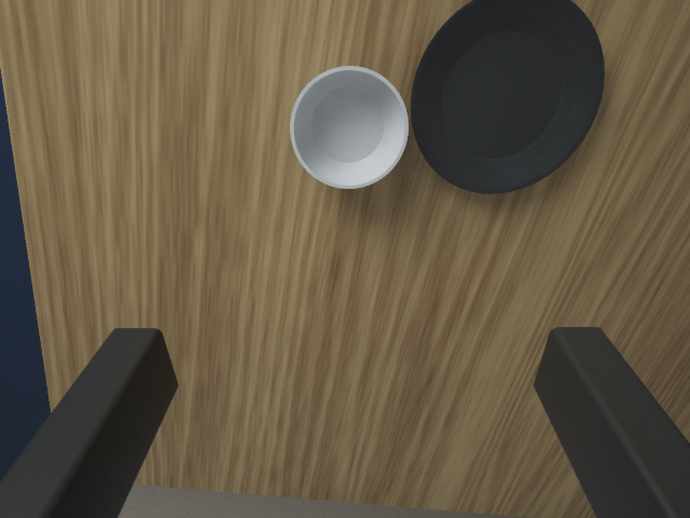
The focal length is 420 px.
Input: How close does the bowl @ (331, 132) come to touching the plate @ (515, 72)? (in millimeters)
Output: approximately 12 millimetres
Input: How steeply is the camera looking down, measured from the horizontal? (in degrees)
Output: approximately 64 deg
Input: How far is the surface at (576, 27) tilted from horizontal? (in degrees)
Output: approximately 26 deg
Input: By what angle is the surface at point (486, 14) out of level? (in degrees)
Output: approximately 24 deg
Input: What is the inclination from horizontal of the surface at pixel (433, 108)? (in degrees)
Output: approximately 23 deg
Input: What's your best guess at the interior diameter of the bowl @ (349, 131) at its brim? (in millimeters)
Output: approximately 89 millimetres
